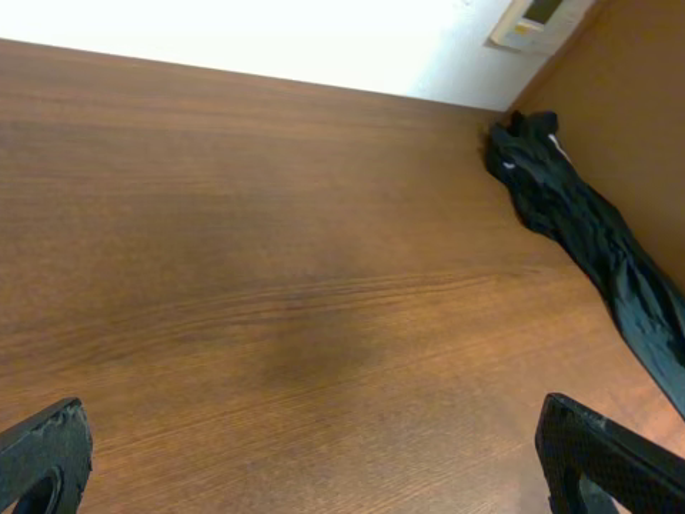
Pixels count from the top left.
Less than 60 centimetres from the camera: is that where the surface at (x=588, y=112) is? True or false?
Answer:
false
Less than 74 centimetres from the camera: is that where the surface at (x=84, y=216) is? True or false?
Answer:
true
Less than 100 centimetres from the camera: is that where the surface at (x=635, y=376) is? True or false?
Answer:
true
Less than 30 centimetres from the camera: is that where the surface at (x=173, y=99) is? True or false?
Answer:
false
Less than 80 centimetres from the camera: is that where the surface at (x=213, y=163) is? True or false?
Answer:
true
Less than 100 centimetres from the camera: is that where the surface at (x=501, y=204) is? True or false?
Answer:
true
